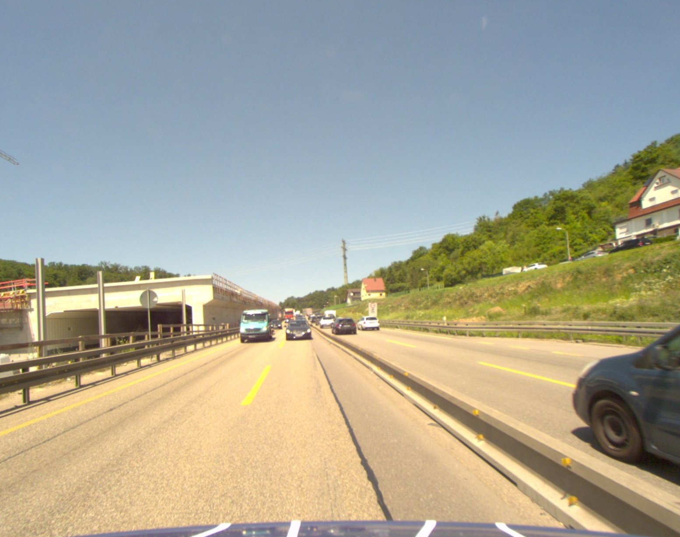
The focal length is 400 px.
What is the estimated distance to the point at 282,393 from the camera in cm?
846

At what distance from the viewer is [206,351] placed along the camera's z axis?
2071 centimetres

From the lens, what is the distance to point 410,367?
40.2 feet

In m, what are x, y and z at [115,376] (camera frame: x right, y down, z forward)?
(-7.07, 3.34, 11.46)

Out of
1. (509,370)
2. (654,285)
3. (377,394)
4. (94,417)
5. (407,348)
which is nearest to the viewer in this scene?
(94,417)

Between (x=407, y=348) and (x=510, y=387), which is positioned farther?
(x=407, y=348)

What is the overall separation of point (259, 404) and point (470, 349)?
12328mm

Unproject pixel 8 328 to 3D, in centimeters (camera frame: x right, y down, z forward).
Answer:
(-3414, 599, 3708)

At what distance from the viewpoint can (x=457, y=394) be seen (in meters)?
8.21

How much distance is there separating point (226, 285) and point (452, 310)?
3681 centimetres

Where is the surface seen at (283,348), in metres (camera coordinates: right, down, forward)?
(-3.08, 4.31, 20.66)

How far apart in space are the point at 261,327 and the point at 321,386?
57.6ft

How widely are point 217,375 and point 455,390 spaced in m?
6.86

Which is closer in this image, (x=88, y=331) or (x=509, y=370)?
(x=509, y=370)

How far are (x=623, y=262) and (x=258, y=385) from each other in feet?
154

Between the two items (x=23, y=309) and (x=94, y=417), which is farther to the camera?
(x=23, y=309)

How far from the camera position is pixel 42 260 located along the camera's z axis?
1494 cm

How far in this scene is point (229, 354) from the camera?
18.8 meters

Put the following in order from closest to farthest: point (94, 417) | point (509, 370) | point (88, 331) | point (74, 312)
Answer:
point (94, 417) → point (509, 370) → point (74, 312) → point (88, 331)

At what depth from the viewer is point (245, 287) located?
6158cm

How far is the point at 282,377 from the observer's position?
10855 mm

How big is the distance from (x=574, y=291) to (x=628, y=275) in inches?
188

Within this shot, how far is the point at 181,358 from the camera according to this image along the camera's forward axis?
56.3 ft
